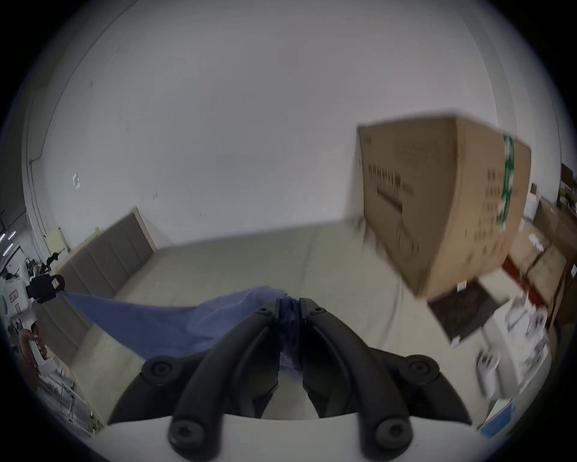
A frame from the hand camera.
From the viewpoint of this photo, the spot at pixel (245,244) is eighty-five centimetres away.
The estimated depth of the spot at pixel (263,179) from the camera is eighty-five centimetres.
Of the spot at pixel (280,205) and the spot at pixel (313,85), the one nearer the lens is the spot at pixel (313,85).
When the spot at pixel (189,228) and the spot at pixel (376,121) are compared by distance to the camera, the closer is the spot at pixel (376,121).
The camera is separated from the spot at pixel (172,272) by seventy-five centimetres.
